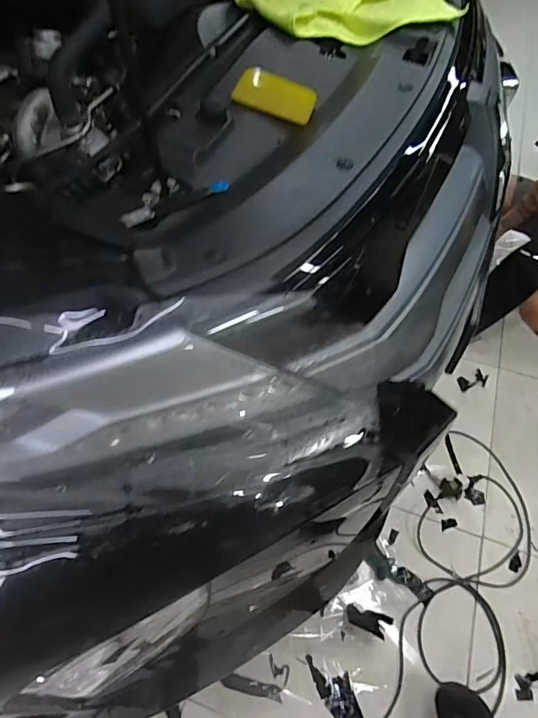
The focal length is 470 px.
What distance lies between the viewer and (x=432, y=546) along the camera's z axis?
124.8 centimetres

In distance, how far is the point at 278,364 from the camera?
411mm

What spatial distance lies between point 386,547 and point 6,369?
1107 mm

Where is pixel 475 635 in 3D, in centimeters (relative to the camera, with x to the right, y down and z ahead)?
(50.1, 66.9, 113.2)

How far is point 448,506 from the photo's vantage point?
1.306 meters

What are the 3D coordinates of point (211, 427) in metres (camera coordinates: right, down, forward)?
(-0.048, 0.057, 0.394)

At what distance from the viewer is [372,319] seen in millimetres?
455

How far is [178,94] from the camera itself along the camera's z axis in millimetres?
562

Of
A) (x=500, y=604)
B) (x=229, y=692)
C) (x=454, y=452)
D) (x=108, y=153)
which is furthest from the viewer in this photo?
(x=454, y=452)

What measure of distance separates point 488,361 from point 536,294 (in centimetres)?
28.6

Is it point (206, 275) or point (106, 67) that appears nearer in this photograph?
point (206, 275)

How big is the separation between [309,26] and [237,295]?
53.2cm

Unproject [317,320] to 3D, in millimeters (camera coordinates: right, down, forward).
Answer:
(43, -34, 417)

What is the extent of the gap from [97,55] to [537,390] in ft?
4.796

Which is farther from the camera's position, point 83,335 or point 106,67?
point 106,67

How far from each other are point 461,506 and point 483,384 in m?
0.437

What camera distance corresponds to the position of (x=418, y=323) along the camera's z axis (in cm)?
51.5

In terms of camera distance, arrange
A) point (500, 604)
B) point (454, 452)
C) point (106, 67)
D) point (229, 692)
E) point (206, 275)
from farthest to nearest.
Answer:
point (454, 452), point (500, 604), point (229, 692), point (106, 67), point (206, 275)

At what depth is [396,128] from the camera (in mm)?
538

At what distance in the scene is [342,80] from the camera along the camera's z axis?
642 millimetres

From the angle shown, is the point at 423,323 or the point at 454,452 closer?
the point at 423,323

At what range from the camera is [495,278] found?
1.462m

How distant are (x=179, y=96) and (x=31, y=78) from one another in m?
0.236
